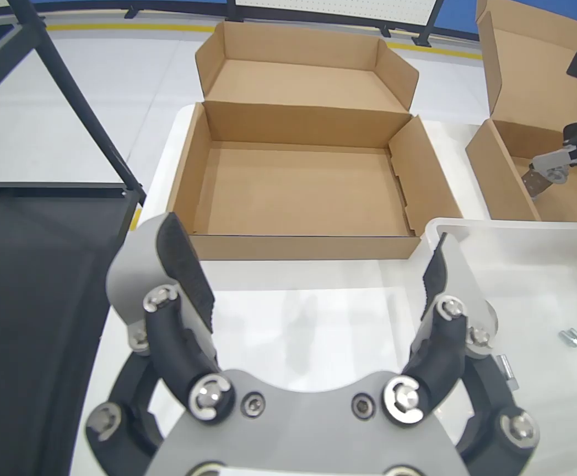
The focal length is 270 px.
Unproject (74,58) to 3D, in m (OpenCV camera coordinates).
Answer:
(-1.301, -1.077, 1.482)

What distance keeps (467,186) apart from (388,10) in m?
1.86

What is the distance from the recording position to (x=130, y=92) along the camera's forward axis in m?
1.37

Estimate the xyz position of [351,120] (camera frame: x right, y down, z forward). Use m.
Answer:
(0.097, -0.179, 0.387)

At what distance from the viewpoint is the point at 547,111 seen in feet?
1.32

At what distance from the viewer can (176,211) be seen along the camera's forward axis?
0.914 feet

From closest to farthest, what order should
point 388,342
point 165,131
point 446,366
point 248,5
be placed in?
point 446,366, point 388,342, point 165,131, point 248,5

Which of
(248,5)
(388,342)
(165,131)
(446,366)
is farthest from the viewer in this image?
(248,5)

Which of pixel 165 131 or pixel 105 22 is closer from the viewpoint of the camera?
pixel 165 131

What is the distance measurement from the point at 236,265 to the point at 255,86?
288 millimetres

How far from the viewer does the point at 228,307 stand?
0.975 feet

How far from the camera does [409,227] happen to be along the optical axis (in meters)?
0.36

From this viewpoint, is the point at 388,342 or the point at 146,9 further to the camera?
the point at 146,9

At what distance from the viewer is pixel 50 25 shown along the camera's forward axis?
1.66 meters

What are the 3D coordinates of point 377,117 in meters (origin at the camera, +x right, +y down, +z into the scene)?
(0.135, -0.184, 0.384)

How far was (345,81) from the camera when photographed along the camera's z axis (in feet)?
1.51

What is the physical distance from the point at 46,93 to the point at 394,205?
6.168ft

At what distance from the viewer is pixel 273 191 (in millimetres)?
376

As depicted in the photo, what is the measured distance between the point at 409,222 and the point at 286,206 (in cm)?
17.5

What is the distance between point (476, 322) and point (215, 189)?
344 millimetres

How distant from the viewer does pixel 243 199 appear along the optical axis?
0.36 metres

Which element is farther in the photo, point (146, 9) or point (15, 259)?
point (146, 9)

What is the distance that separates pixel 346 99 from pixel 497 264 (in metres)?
0.33
